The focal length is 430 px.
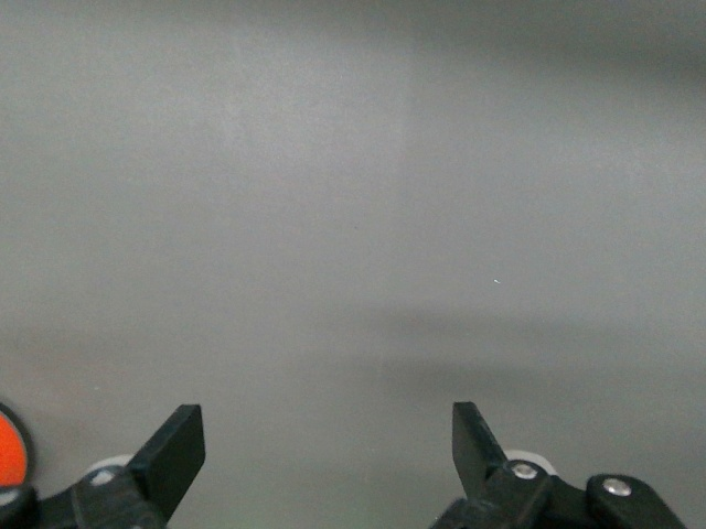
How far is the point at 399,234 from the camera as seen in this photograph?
1.771 feet

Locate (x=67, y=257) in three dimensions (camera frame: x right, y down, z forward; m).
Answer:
(-0.373, -0.015, 0.547)

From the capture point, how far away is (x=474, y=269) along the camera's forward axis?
1.794 feet

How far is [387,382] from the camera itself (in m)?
0.572

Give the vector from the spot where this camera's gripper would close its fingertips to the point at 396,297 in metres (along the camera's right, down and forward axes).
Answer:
(0.062, -0.026, 0.389)

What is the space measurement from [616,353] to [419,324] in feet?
0.873

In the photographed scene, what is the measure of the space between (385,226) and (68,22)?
44.6 cm

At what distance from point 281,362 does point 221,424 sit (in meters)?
0.126

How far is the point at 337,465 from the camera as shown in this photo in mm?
593

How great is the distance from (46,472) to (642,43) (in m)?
0.958

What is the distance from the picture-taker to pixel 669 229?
0.537 m

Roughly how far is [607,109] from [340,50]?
33.0 centimetres

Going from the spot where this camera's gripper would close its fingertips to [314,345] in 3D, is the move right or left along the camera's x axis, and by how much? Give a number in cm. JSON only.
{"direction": "left", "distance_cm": 4.4}

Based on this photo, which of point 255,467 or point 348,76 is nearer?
point 348,76

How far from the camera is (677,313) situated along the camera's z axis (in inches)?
21.86

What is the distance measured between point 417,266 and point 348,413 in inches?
8.74

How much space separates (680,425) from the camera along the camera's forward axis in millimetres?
581

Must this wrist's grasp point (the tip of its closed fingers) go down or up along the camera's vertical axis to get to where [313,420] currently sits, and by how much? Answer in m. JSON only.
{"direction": "down", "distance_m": 0.144}

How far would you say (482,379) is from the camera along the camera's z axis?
571 millimetres

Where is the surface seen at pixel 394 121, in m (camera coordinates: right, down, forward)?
(0.046, -0.179, 0.517)

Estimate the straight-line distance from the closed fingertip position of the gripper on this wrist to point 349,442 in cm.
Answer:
45.8

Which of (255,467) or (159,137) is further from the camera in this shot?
(255,467)

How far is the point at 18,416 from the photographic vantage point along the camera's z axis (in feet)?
1.920

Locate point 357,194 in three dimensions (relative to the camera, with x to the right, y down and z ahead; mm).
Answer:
(2, -93, 532)

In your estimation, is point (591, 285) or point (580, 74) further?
point (591, 285)
